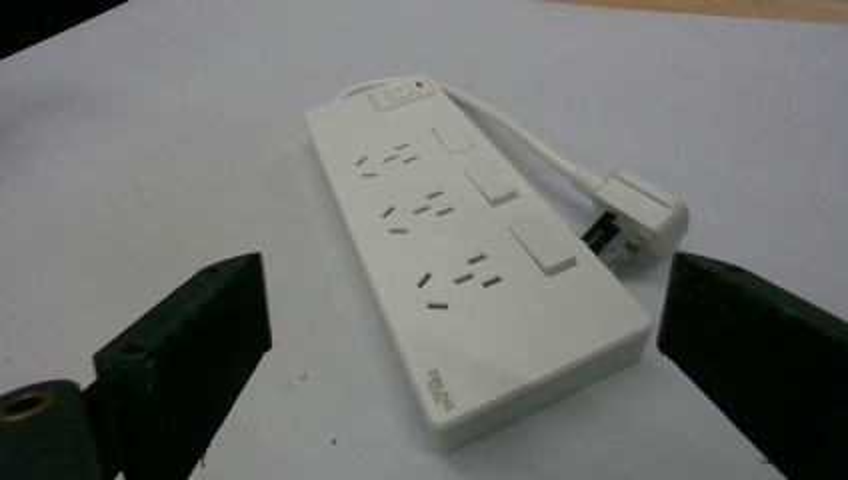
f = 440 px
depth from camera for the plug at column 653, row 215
Approx. 17.1 cm
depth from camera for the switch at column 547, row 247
Approx. 17.4 cm
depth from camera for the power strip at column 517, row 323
Approx. 15.6 cm
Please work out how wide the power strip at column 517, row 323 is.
Approx. 8.4 cm
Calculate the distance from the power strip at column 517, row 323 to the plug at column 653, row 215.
Approx. 7.1 cm
